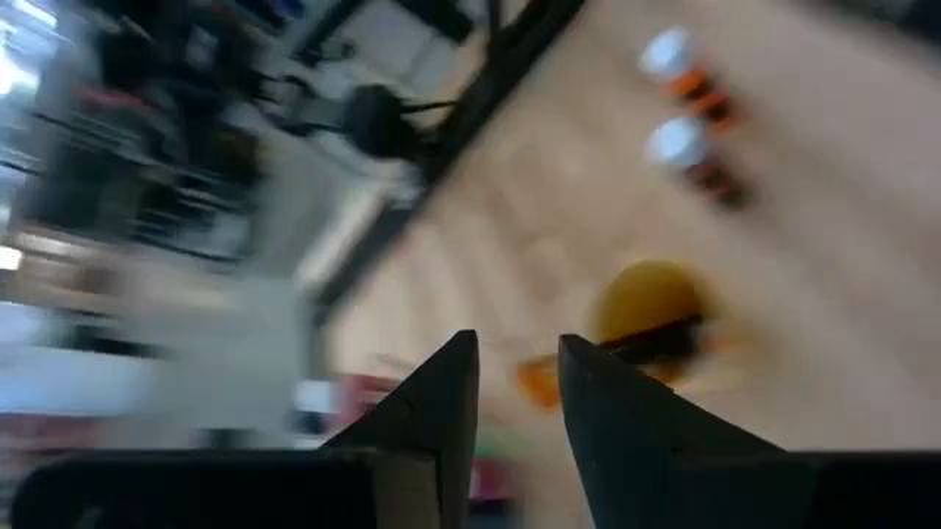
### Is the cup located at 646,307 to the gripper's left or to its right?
right

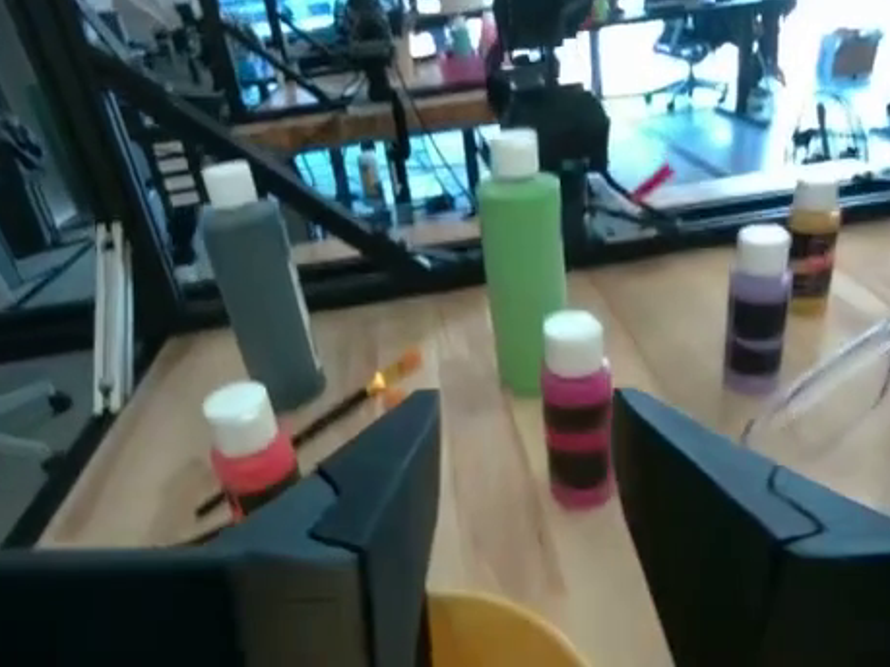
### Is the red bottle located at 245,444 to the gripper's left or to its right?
left

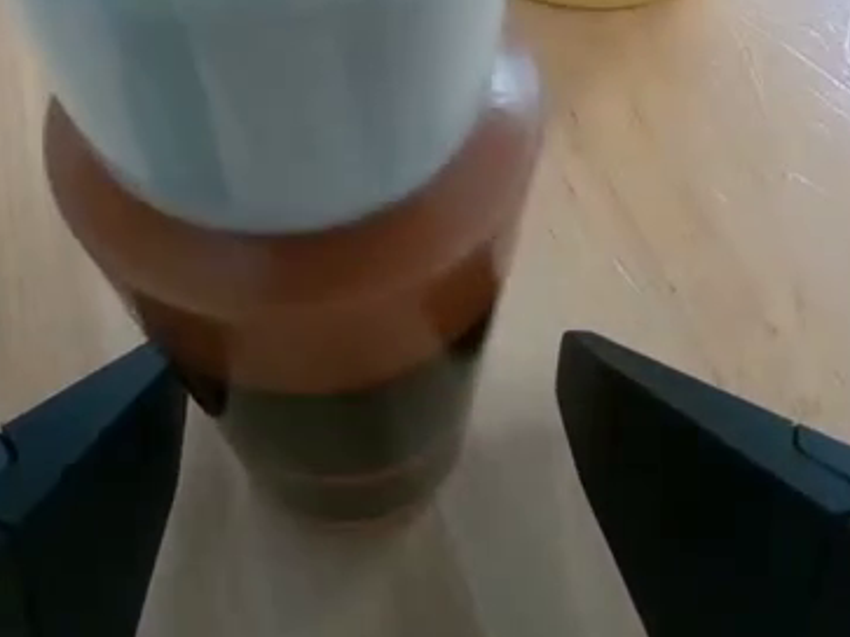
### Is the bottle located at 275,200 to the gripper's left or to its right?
left

